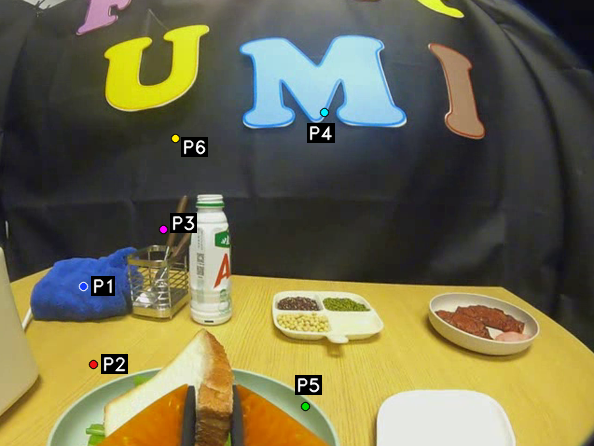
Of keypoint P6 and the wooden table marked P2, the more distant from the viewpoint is keypoint P6.
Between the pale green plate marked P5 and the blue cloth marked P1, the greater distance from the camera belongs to the blue cloth.
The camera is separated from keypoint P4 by 63.3 cm.
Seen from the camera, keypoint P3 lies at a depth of 67.2 cm.
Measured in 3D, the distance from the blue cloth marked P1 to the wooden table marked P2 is 16.6 cm.
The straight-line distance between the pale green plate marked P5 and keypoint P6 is 67.2 cm.
